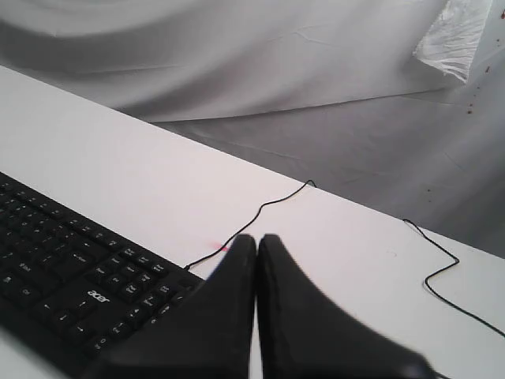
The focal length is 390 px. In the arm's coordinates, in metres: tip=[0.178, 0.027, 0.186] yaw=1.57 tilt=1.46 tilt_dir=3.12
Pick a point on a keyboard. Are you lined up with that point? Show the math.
Keyboard: at (81, 288)
Going straight down, the gripper lands: below the picture
Offset right in the picture ≈ -0.114 m
Offset up in the picture ≈ 0.178 m
Picture right, in the arm's axes = (cos(yaw), sin(yaw)) = (cos(1.57), sin(1.57)) = (0.001, 1.000)
Picture up, in the arm's axes = (-sin(yaw), cos(yaw)) = (-1.000, 0.001)
Move = offset right · picture right + offset up · picture up = -0.114 · (0.001, 1.000) + 0.178 · (-1.000, 0.001) = (-0.178, -0.114) m
Goal = tip + move = (0.178, 0.027) + (-0.178, -0.114) = (0.000, -0.087) m
Distance to move = √((-0.178)² + (-0.114)²) = 0.211 m
Lined up (within 0.02 m)? 0.211 ≥ 0.02, so no
